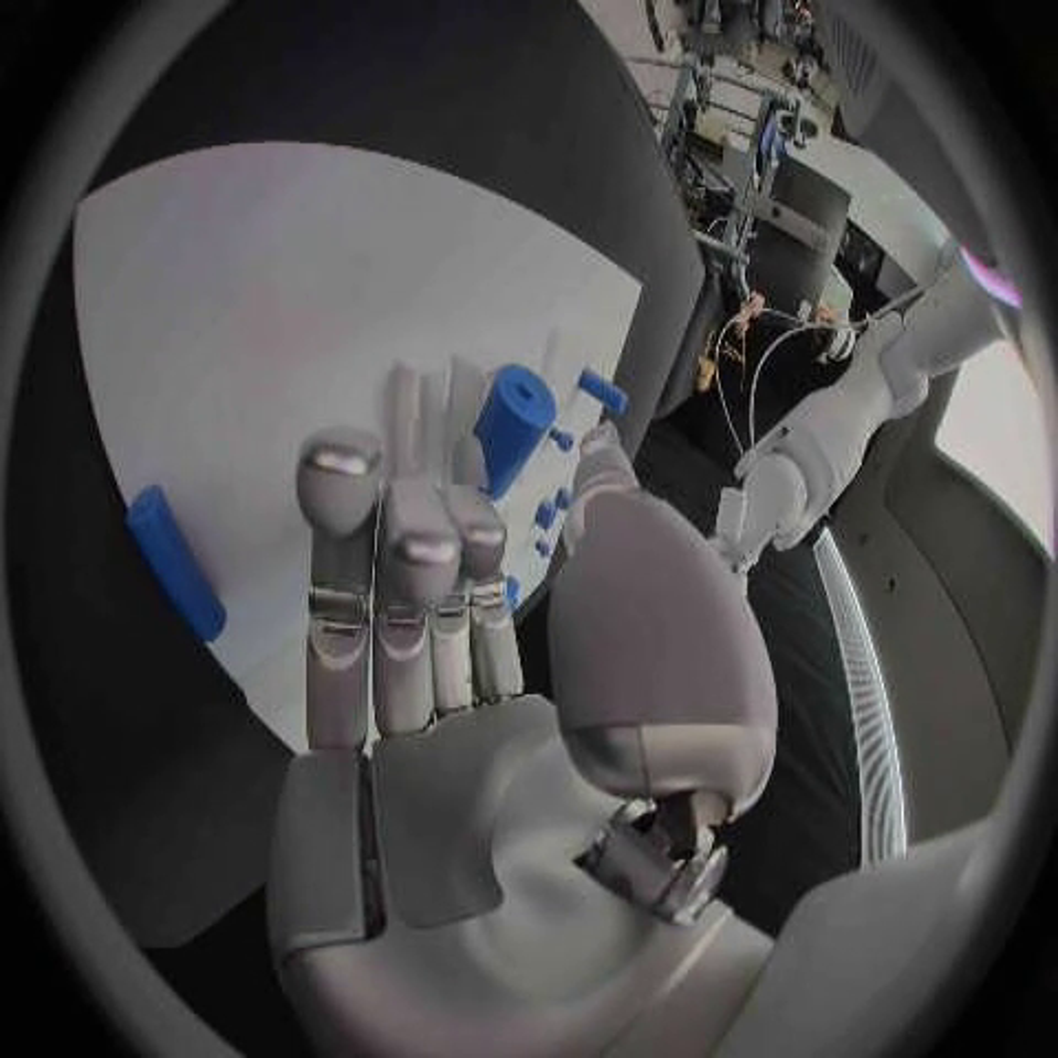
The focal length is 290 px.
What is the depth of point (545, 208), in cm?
12.8
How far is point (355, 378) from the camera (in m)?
0.101
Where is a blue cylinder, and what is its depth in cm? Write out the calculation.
Location: (519, 408)
Endpoints: (480, 414), (534, 449)
Size in the image = sqrt((534 - 480)**2 + (449 - 414)**2) = 64 px
True size ~ 3.1 cm
Depth = focal length * true size / size in the image = 290 * 3.1 / 64 = 14.0 cm
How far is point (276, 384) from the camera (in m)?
0.076
